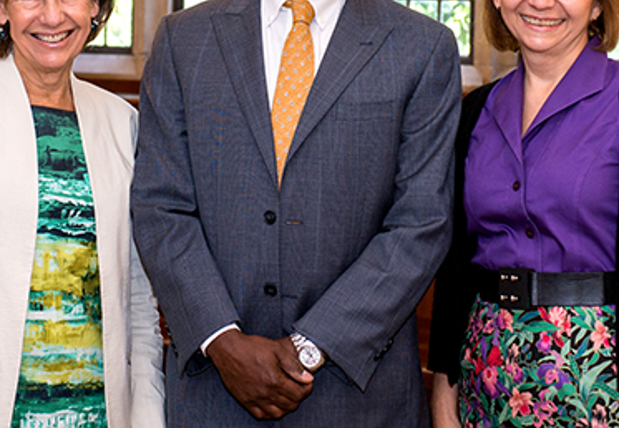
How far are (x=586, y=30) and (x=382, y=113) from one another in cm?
46

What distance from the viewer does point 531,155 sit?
1.91 m

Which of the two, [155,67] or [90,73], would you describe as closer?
[155,67]

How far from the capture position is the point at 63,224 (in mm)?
1928

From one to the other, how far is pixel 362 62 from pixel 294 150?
22 cm

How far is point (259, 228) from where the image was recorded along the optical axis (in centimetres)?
189

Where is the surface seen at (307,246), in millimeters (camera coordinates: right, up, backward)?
(-3, -59, -1890)

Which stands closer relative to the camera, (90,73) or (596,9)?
(596,9)

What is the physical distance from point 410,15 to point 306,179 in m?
0.40

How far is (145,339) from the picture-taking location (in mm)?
2073

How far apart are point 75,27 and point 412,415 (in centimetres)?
100

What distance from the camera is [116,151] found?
2.04 metres

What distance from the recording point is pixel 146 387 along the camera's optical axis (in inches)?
80.3

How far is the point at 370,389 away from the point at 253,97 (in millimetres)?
585

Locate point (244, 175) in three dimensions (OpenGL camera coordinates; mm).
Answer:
(-120, 72, -1895)

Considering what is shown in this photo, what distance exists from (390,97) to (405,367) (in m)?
0.52

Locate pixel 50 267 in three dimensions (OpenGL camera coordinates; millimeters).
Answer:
(-483, -100, -1908)

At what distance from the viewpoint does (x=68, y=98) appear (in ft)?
6.82

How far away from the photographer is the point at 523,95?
79.1 inches

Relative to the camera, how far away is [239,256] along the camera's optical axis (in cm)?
190
